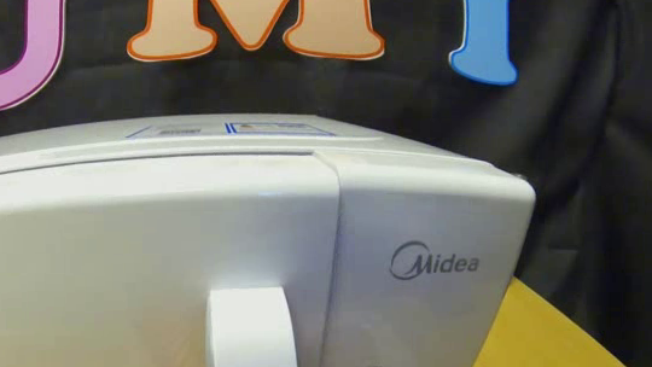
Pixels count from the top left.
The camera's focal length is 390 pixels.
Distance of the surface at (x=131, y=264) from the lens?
3.4 inches.
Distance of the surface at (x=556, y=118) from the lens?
24.9 inches.
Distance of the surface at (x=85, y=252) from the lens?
3.2 inches.
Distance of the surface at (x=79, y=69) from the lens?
17.7 inches.
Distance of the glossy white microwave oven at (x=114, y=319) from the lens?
3.5 inches.
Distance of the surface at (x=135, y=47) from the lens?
18.1 inches.
